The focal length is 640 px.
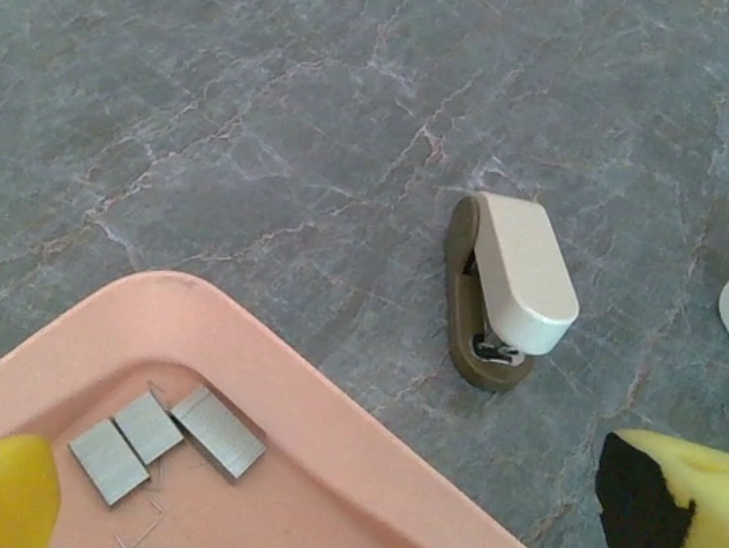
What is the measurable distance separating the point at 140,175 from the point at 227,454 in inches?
4.23

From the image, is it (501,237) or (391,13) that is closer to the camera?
(501,237)

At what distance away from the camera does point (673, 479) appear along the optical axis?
7.9 cm

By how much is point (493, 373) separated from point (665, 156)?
16.4 cm

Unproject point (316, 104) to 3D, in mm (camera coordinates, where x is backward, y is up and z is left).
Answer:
(-267, 72, 20)

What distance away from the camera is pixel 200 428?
0.18 m

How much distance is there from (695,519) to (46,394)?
0.14 m

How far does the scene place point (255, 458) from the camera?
17.6cm

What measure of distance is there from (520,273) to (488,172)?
87mm

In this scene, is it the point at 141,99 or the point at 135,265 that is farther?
the point at 141,99

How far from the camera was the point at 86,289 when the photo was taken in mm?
196

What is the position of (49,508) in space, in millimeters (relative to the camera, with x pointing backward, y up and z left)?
(-93, -35, 47)

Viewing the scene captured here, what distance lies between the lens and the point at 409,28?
12.25 inches

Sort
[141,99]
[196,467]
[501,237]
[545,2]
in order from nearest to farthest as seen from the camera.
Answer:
[196,467] → [501,237] → [141,99] → [545,2]

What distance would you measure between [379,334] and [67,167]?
4.92 inches

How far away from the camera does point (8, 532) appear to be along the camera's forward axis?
0.269 feet

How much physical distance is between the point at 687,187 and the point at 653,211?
0.03 m

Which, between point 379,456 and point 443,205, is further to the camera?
point 443,205

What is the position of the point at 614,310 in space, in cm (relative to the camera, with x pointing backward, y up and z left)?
(-24.7, -1.3, -9.4)

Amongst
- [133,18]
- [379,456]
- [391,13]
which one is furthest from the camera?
[391,13]

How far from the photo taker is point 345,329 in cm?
21.3

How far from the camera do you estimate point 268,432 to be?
18.2cm

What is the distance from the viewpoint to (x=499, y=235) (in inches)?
8.01
